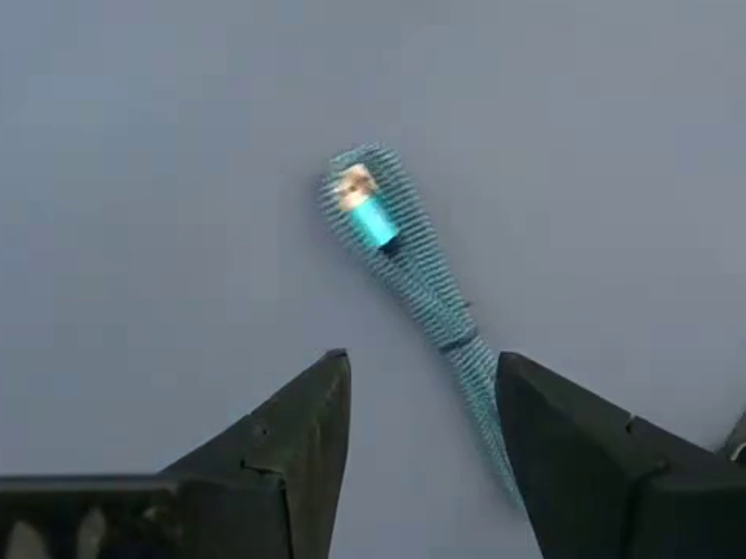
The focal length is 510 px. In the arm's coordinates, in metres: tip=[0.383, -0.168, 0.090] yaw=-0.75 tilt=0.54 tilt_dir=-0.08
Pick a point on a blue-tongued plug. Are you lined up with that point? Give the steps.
Blue-tongued plug: pixel (361, 204)
Spot straight below the gripper: (318, 335)
Offset right in the picture ≈ 0.015 m
Offset up in the picture ≈ 0.047 m
Picture right, in the arm's axes = (cos(yaw), sin(yaw)) = (cos(-0.75), sin(-0.75)) = (0.732, -0.682)
Picture up, in the arm's axes = (-sin(yaw), cos(yaw)) = (0.682, 0.732)
Move = offset right × picture right + offset up × picture up = 0.015 × (0.732, -0.682) + 0.047 × (0.682, 0.732) = (0.043, 0.024) m
Target = tip + move = (0.383, -0.168) + (0.043, 0.024) = (0.426, -0.144) m
Distance to move = √(0.043² + 0.024²) = 0.049 m
Lined up (within 0.02 m)? 0.049 ≥ 0.02, so no
